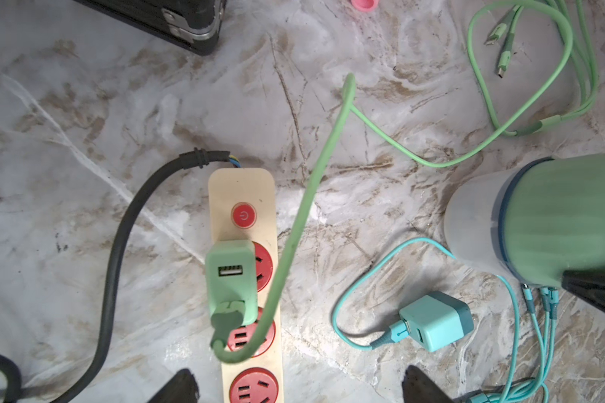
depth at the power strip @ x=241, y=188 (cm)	17.9
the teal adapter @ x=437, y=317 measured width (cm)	5.4
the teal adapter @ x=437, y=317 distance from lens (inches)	8.6
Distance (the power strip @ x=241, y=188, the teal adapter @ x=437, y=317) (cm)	18.9
